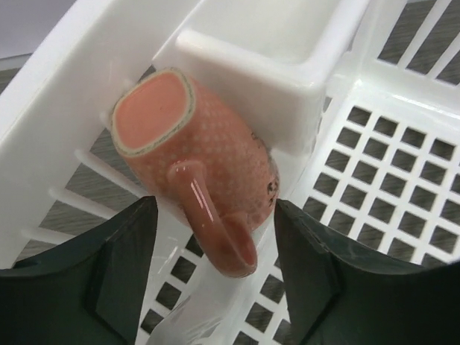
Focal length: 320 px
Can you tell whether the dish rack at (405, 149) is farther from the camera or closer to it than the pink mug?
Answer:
farther
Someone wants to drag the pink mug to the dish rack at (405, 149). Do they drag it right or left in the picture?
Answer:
right
